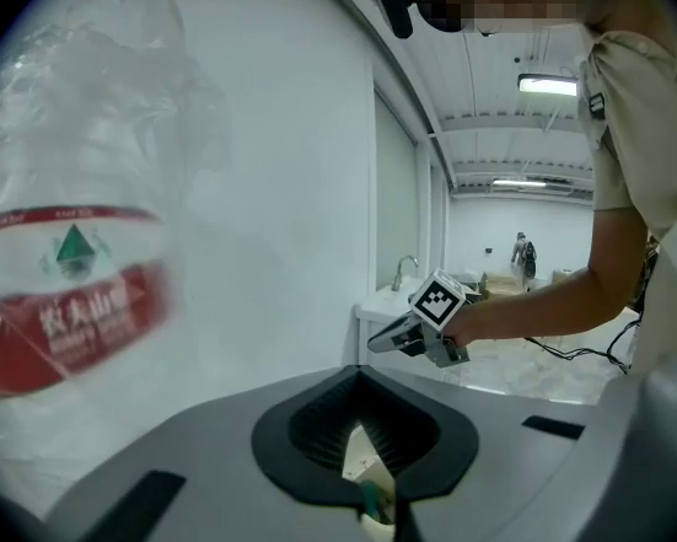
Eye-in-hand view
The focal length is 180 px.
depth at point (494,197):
3904 mm.
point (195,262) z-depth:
403 mm.
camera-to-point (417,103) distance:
1624 mm.
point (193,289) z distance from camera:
402 mm.
